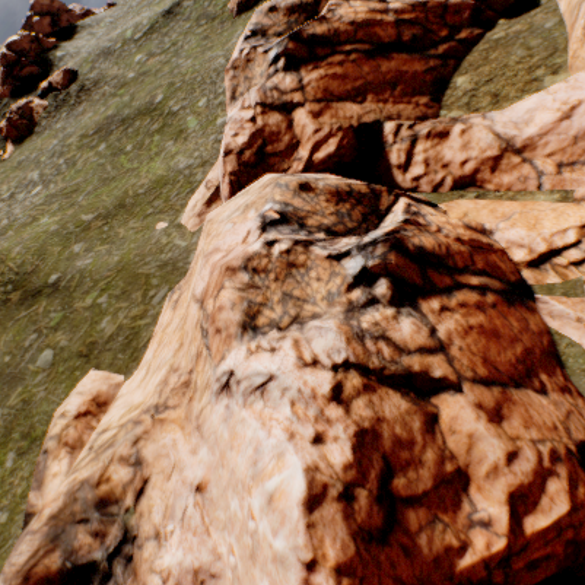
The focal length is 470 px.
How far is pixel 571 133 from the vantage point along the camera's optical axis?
17.7 metres

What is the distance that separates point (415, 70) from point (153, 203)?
1829cm

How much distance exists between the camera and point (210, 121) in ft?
113

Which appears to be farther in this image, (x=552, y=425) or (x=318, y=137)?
(x=318, y=137)

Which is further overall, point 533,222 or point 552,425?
point 533,222

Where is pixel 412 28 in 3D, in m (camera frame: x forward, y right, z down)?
(24.33, 6.26, -14.05)

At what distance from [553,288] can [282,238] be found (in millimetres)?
8931

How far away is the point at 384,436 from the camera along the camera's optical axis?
1113 centimetres

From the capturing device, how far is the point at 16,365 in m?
26.7

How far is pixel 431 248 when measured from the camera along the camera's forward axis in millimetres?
14654

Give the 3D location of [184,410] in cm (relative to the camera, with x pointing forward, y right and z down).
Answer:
(1615, -377, 400)

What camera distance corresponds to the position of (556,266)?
53.3ft

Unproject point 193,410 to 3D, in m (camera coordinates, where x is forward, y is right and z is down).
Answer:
(15.52, -3.33, 3.83)

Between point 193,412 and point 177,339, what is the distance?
401 cm

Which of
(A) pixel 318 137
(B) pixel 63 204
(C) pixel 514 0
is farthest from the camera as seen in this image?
(B) pixel 63 204

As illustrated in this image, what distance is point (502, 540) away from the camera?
34.3 ft

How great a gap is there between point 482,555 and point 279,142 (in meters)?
18.5

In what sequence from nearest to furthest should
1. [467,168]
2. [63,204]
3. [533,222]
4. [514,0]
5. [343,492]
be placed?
1. [343,492]
2. [533,222]
3. [467,168]
4. [514,0]
5. [63,204]

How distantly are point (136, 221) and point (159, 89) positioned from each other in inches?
736

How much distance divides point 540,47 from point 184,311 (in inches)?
797

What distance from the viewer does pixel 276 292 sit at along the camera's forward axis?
13.9m

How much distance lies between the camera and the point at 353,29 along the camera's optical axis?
78.4 feet

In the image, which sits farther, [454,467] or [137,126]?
[137,126]
